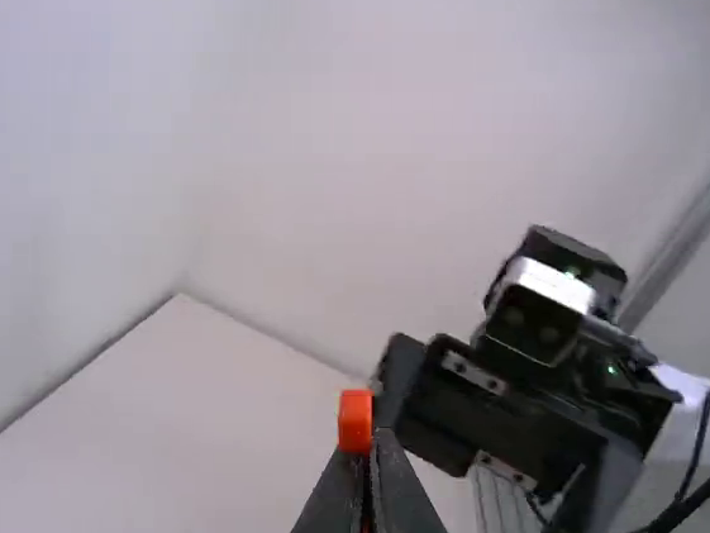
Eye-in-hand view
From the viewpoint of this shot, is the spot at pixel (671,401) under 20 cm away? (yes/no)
no

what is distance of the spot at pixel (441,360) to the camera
27.7 cm

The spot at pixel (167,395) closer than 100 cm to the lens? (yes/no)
yes

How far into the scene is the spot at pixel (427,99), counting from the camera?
84.7 cm

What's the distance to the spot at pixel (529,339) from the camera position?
24.1 cm

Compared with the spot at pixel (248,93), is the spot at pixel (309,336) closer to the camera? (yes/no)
no

